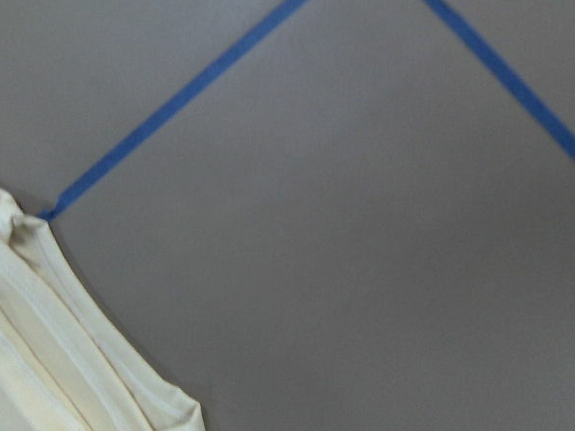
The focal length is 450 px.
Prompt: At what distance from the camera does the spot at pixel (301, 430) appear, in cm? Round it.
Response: ~26 centimetres.

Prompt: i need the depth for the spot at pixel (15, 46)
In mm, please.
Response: ~301 millimetres.

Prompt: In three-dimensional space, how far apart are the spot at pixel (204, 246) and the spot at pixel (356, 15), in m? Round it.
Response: ~0.17 metres.

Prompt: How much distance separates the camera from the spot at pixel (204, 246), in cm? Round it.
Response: ~28 centimetres.

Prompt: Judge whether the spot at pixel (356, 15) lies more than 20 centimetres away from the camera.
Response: Yes.

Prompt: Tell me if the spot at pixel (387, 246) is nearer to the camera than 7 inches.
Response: No.

